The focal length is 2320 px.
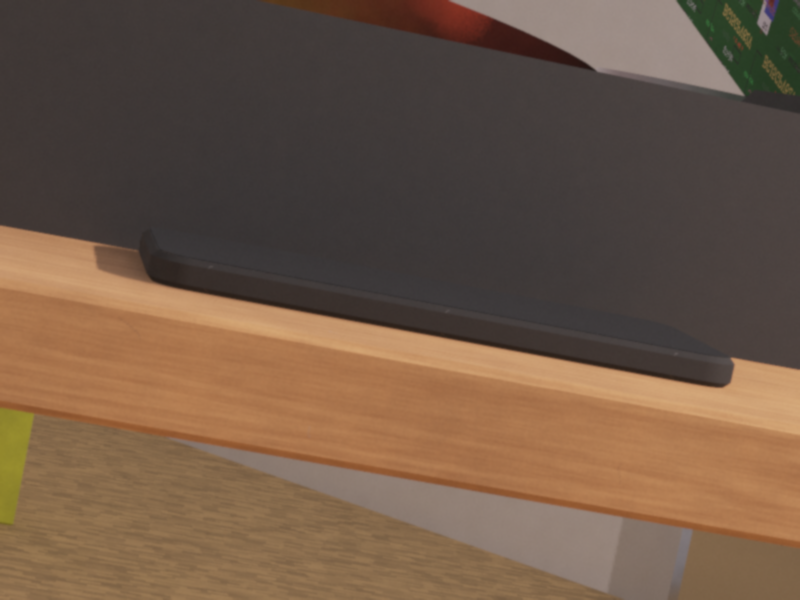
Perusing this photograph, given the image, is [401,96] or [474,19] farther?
[474,19]

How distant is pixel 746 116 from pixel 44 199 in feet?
0.68

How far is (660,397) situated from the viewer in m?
0.55

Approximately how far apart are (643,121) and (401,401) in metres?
0.17

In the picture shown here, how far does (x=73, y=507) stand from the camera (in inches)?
154.46

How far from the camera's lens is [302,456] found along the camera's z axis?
538 mm

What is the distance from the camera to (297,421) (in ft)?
1.76

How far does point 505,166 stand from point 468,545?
11.992ft

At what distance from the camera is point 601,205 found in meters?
0.68

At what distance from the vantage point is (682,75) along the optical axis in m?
4.07

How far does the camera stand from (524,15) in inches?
168.57

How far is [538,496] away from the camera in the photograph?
546 millimetres

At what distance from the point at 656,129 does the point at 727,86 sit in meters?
3.39

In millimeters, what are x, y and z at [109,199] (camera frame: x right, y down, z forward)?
(-81, -28, 647)

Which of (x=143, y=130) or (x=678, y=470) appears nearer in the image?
(x=678, y=470)

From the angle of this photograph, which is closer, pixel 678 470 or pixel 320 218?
pixel 678 470

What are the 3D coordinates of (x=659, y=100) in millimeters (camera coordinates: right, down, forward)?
(76, -58, 678)
